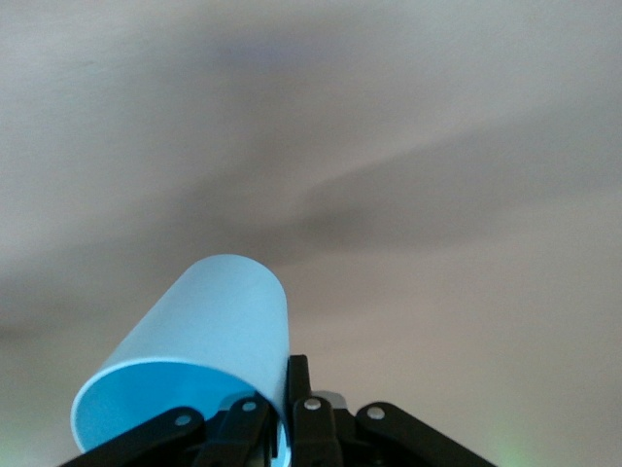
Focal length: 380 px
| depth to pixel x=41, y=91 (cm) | 22.2 |
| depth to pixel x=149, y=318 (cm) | 14.9 |
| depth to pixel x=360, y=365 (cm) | 34.7 |
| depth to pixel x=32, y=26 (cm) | 20.2 |
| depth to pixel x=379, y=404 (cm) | 11.4 |
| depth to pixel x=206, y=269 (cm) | 18.0 |
